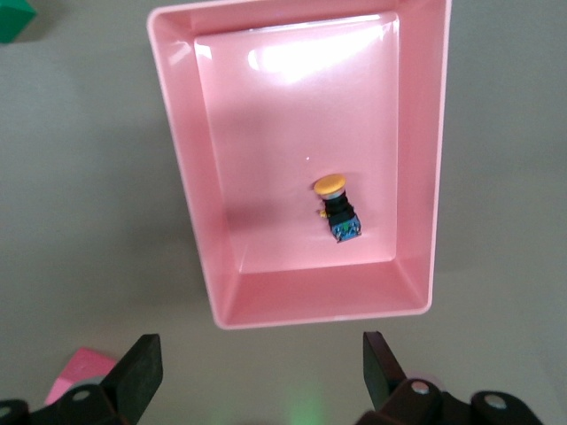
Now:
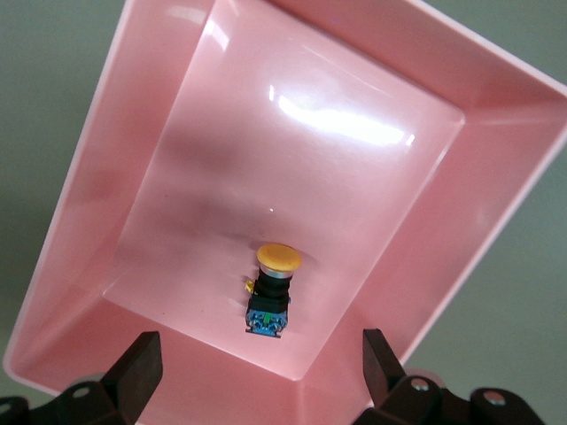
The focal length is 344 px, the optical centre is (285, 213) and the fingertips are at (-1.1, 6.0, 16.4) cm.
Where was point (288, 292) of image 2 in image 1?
[349, 202]
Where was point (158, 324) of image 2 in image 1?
[282, 271]
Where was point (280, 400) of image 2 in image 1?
[389, 277]
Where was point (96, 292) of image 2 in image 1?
[235, 272]
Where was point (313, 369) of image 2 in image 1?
[399, 245]
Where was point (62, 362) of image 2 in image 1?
[244, 311]
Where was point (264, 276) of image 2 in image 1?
[328, 201]
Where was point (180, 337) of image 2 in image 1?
[300, 272]
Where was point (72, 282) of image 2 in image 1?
[220, 273]
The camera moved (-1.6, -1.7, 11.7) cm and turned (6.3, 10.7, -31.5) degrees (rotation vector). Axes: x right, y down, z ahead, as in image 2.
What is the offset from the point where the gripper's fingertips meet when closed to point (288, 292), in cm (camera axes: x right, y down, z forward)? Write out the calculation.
Match in image 1: (349, 202)
Lens distortion: small
Without the rotation = (349, 202) rotated by (-6.3, -10.7, 31.5) degrees = (274, 256)
Parallax in y = 256 - 292 = -36 px
Pixels from centre = 256 - 213 = 43 px
Depth = (focal length × move down - pixels from centre × move ahead) / parallax = (344 × (-1.7) - 43 × 11.7) / (-36) = (-584.8 - 503.1) / (-36) = -1087.9 / (-36) = 30.2 cm
Right of the camera = (x - centre x) × depth / focal length = (288 - 285) × 30.2 / 344 = 0.3 cm
Down from the camera = (y - centre y) × depth / focal length = (292 - 213) × 30.2 / 344 = 6.9 cm
From the fingertips = (right, down, depth) - fingertips = (0.3, 6.9, 30.2) - (-1.1, 6.0, 16.4) = (1.4, 0.9, 13.8) cm
Would the fingertips close on that exact spot? no
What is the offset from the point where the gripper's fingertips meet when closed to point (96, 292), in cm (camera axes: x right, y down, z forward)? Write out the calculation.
Match in image 1: (235, 272)
Lens distortion: small, but the shift is too small to rely on once the turn is undone
Depth ≈ 31.6 cm
Right of the camera ≈ -17.6 cm
Down from the camera ≈ 7.3 cm
From the fingertips = (right, down, depth) - fingertips = (-17.6, 7.3, 31.6) - (-1.1, 6.0, 16.4) = (-16.5, 1.3, 15.2) cm
Would the fingertips close on that exact spot? no
